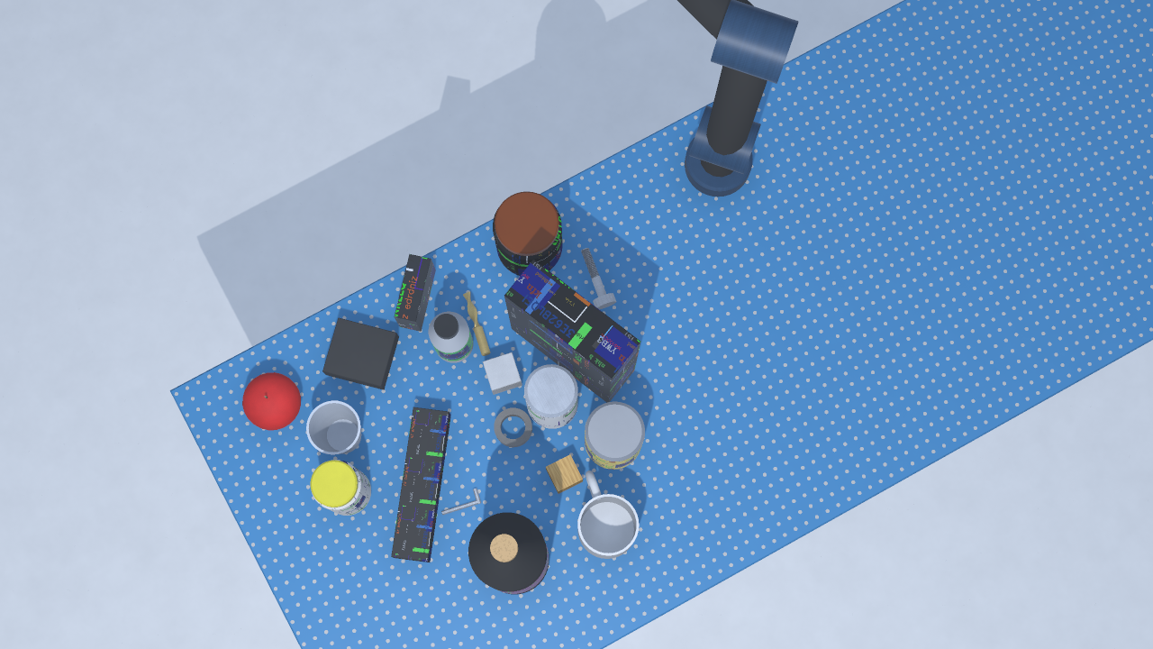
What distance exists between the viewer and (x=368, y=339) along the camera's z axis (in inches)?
82.62

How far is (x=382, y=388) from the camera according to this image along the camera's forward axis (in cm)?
210.1

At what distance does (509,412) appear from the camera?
2.096 meters

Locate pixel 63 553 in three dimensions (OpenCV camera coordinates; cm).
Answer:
(-87.6, 39.1, 278.7)

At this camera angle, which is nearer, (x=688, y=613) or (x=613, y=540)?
(x=613, y=540)

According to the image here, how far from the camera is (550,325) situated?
191.1 cm

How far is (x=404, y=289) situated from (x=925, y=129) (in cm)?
72.8

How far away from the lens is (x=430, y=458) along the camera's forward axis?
206.6 cm

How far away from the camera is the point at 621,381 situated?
205.4cm

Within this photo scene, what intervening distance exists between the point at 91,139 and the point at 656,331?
129.5cm

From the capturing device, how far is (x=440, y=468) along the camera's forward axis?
2066mm

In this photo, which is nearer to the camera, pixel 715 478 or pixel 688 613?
pixel 715 478

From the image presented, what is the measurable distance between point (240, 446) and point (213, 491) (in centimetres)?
73.6

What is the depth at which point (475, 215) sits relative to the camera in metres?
2.894

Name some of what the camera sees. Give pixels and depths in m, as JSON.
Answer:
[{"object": "hex key", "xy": [466, 505], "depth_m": 2.089}, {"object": "bolt", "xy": [597, 282], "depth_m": 2.125}]

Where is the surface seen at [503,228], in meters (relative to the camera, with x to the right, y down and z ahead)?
(-0.090, -0.119, 2.026)

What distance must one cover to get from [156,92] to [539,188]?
0.712 meters

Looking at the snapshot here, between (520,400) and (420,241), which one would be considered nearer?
(520,400)
